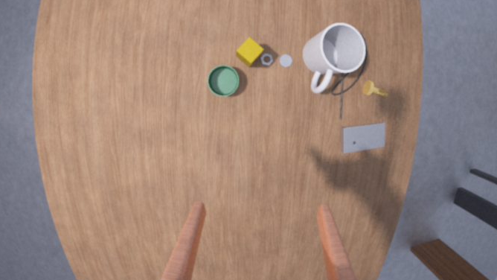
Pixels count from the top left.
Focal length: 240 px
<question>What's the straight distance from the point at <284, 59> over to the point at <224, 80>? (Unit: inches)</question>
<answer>4.5 in</answer>
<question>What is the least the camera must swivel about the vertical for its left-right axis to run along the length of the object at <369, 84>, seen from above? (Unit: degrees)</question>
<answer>13°</answer>
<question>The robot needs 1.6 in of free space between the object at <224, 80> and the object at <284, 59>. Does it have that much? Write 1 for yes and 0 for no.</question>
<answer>1</answer>
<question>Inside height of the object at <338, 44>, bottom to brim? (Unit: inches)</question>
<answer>3.8 in</answer>
